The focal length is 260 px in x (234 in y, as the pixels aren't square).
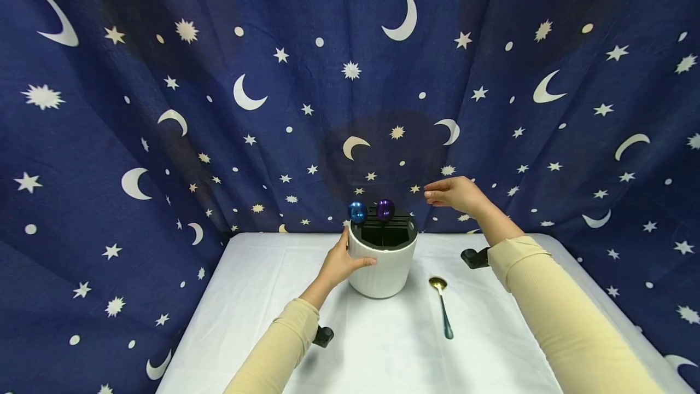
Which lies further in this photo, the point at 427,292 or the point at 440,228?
the point at 440,228

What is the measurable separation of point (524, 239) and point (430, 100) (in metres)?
0.332

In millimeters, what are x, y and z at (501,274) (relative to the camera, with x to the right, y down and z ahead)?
(221, 120, 352)

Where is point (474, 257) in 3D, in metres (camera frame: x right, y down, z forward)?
(0.215, 0.108, 0.407)

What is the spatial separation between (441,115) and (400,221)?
0.261m

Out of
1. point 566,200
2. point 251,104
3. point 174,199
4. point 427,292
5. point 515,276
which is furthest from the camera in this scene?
point 566,200

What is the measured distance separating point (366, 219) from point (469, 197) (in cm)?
20.8

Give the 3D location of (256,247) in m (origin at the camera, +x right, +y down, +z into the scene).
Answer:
(-0.249, 0.169, 0.771)

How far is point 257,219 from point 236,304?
0.872 feet

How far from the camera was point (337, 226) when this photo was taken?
760 millimetres

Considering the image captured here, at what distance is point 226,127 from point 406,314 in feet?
2.005

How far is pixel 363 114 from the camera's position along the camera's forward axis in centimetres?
51.0

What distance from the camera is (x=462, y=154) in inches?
22.01

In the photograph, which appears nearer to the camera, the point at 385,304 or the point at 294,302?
the point at 294,302

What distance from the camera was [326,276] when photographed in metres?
0.476

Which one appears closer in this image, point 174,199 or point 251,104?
point 251,104

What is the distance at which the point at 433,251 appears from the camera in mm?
736

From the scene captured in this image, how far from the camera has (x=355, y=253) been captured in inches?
21.19

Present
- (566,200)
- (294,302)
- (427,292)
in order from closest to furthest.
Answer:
(294,302)
(427,292)
(566,200)

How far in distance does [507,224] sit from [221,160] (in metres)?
0.608

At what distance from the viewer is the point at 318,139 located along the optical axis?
57.6 centimetres

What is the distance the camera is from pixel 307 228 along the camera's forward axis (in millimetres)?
785

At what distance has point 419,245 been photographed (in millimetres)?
752
